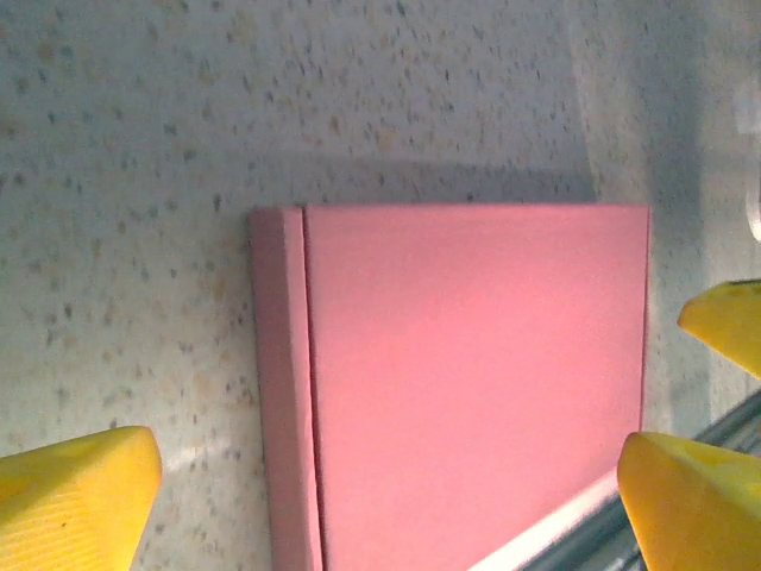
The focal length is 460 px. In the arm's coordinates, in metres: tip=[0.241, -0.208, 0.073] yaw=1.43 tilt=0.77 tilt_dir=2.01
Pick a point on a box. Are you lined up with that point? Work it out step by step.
Box: pixel (464, 381)
Going straight down, the gripper lands at: (297, 405)
Gap right in the image ≈ 0.061 m
Gap up in the image ≈ -0.004 m
Image right, in the arm's axes = (cos(yaw), sin(yaw)) = (cos(1.43), sin(1.43)) = (0.140, 0.990)
Image up, in the arm's axes = (-sin(yaw), cos(yaw)) = (-0.990, 0.140)
Move = gap right × image right + gap up × image up = 0.061 × (0.140, 0.990) + (-0.004) × (-0.990, 0.140) = (0.013, 0.060) m
Target = tip + move = (0.241, -0.208) + (0.013, 0.060) = (0.254, -0.148) m
Distance to move = √(0.013² + 0.060²) = 0.061 m
Lined up (within 0.02 m)? 0.061 ≥ 0.02, so no
